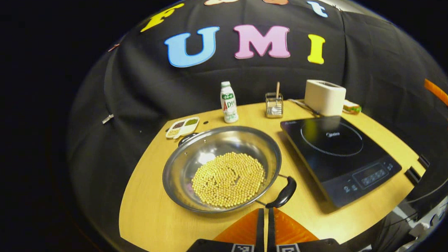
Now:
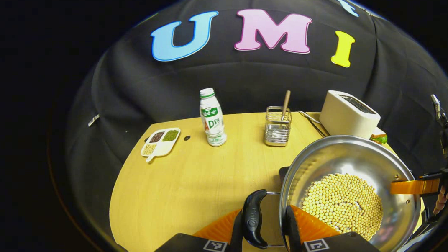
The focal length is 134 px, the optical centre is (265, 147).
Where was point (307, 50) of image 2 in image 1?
[288, 54]
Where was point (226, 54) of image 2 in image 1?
[229, 61]
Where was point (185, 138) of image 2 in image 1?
[204, 123]
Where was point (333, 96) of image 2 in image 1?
[310, 82]
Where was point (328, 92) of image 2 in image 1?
[307, 81]
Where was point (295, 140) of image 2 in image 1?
[288, 115]
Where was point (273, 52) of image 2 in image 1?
[263, 59]
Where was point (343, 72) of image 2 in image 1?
[319, 67]
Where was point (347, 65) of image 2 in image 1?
[321, 61]
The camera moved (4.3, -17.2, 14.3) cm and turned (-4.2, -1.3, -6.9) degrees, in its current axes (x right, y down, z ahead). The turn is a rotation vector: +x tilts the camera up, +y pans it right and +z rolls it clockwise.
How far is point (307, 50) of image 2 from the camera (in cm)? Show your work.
Same point in image 1: (288, 54)
Lens distortion: too large to triangulate
Estimated depth ≈ 46.8 cm
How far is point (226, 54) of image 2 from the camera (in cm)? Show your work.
Same point in image 1: (229, 61)
Lens distortion: too large to triangulate
Estimated depth ≈ 42.7 cm
